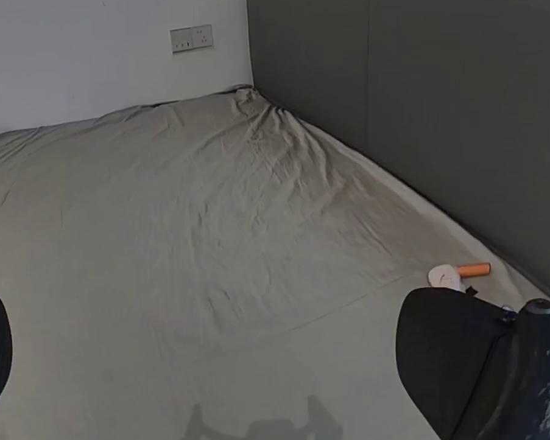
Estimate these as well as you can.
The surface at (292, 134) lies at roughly 106 centimetres from the camera.
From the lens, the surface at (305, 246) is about 68 centimetres away.
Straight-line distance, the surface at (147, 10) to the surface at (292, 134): 73 centimetres.
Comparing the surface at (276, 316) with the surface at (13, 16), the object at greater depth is the surface at (13, 16).
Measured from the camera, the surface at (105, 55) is 107 centimetres away.
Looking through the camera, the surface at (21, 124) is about 106 centimetres away.
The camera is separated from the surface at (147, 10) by 105 centimetres.
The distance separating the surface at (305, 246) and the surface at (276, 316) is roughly 17 centimetres.
